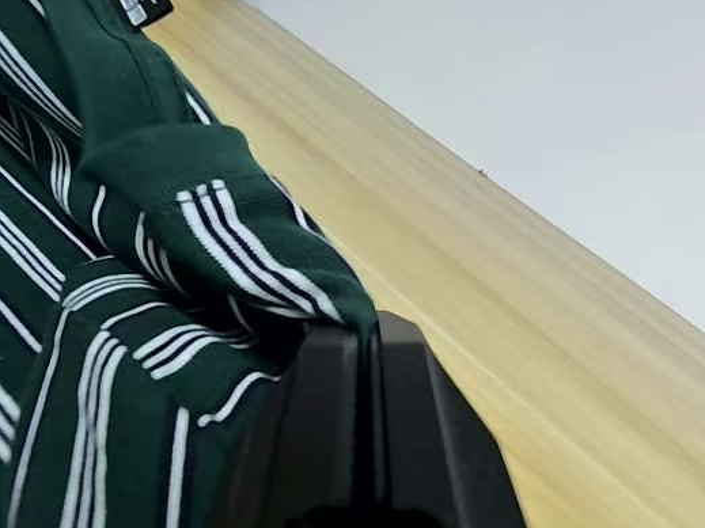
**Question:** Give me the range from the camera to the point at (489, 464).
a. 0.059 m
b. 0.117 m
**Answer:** a.

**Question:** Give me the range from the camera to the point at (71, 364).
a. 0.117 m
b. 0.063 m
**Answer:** a.

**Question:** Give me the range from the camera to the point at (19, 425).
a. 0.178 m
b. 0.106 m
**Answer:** b.

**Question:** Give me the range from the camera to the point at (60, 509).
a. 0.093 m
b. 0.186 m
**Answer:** a.

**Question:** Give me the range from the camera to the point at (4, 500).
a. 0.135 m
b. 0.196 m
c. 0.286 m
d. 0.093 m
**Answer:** d.

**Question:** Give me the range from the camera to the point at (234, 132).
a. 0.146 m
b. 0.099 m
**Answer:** a.

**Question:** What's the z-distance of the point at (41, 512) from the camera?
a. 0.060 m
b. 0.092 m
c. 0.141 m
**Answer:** b.

